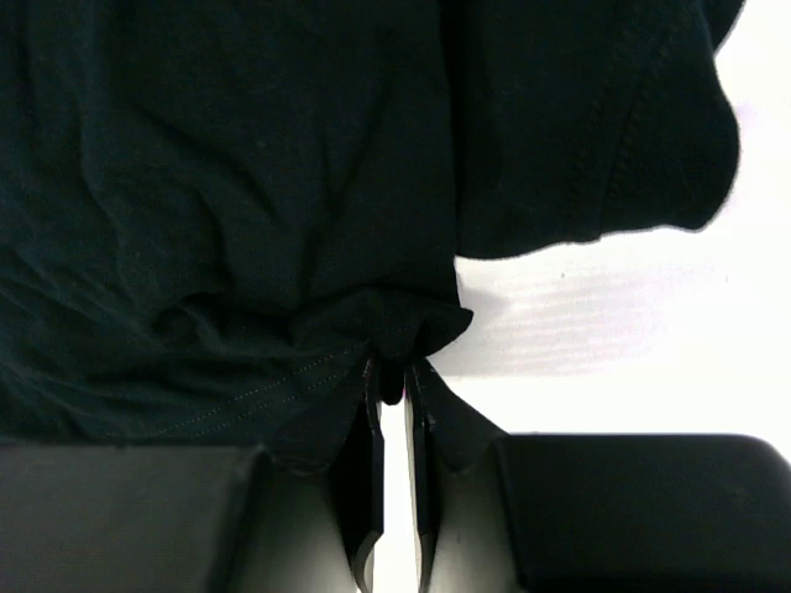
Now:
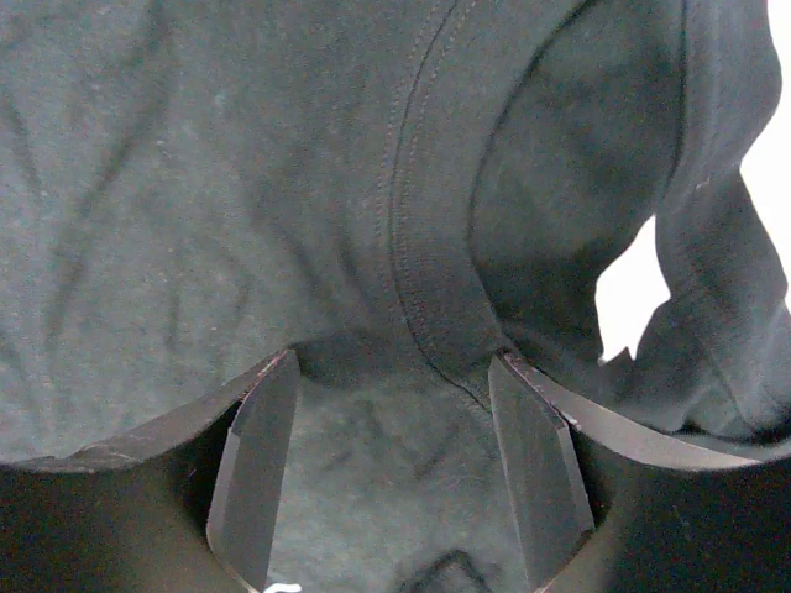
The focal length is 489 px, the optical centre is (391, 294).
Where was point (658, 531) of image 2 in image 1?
on the gripper
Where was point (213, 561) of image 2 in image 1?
on the gripper
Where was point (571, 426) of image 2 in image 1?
on the gripper
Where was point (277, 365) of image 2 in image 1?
on the gripper
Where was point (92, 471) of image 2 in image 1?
on the gripper
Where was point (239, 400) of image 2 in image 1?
on the gripper
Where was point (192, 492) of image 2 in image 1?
on the gripper
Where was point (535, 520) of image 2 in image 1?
on the gripper
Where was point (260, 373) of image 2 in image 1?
on the gripper
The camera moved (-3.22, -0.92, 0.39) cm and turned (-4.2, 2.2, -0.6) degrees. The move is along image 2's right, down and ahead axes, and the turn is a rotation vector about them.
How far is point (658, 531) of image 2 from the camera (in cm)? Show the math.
Match in image 1: it moves with the camera, so can't triangulate
Estimated depth ≈ 5.5 cm
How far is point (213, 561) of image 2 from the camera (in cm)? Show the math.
Match in image 1: it moves with the camera, so can't triangulate
Estimated depth ≈ 8.4 cm
